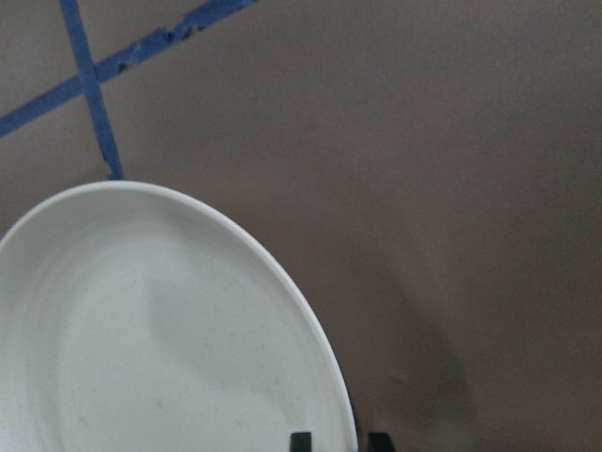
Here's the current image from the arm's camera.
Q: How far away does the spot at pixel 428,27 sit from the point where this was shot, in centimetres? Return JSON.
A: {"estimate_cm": 18}
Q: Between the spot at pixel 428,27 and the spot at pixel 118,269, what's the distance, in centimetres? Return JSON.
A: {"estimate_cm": 18}
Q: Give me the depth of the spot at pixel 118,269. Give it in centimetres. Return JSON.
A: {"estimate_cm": 22}
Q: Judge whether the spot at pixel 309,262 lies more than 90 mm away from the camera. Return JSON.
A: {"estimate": true}
